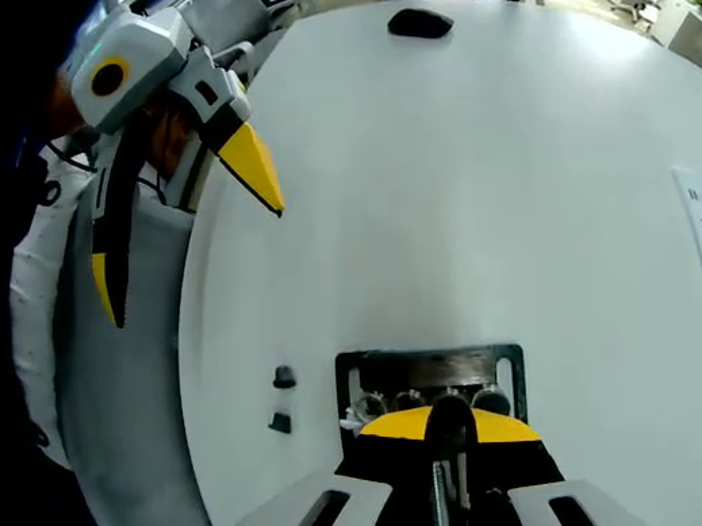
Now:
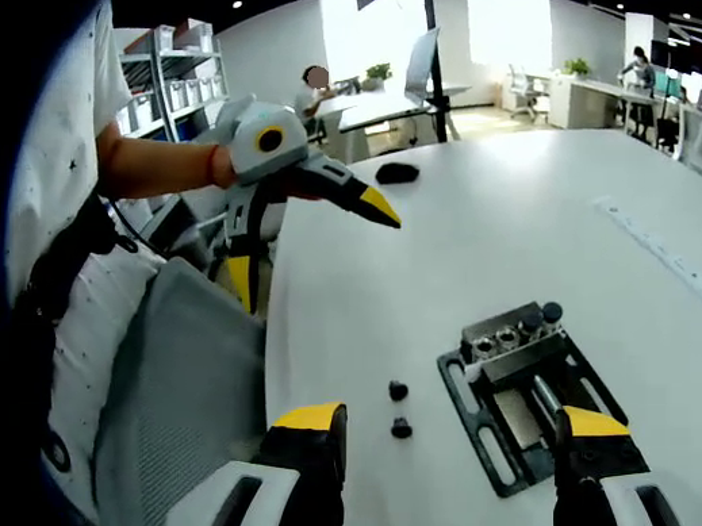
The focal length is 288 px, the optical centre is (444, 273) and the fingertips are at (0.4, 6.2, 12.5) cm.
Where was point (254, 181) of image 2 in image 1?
[119, 126]
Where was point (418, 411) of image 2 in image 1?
[302, 410]
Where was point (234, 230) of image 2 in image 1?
[96, 209]
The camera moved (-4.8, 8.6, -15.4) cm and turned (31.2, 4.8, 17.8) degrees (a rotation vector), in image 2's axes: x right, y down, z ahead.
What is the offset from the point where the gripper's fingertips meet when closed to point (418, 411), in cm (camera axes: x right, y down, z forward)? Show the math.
Match in image 1: (302, 410)
Lens distortion: too large to triangulate
Depth by eye: about 24.5 cm
Right of the camera: about -2.4 cm
Down from the camera: about 12.8 cm
Offset = (right, down, depth) - fingertips = (-2.4, 12.8, 24.5) - (0.4, 6.2, 12.5) = (-2.8, 6.6, 12.0) cm
Would closing now pinch that exact spot? no
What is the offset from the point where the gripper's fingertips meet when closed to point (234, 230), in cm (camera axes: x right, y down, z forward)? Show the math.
Match in image 1: (96, 209)
Lens distortion: too large to triangulate
Depth by eye: about 20.3 cm
Right of the camera: about -18.5 cm
Down from the camera: about -3.9 cm
Offset = (right, down, depth) - fingertips = (-18.5, -3.9, 20.3) - (0.4, 6.2, 12.5) = (-18.9, -10.1, 7.8) cm
Would closing now pinch that exact spot? no
